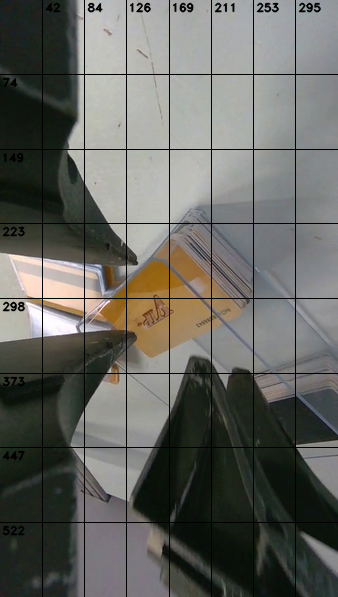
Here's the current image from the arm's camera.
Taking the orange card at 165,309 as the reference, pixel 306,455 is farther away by 117 millimetres.
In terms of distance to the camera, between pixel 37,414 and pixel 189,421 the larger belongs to pixel 189,421.
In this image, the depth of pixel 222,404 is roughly 148 millimetres.
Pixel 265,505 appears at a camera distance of 117 millimetres.
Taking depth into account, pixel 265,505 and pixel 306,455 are 228 millimetres apart.
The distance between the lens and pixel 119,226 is 212 millimetres.
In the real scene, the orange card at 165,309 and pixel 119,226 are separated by 70 millimetres, point to point.
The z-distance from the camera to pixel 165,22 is 133 millimetres.
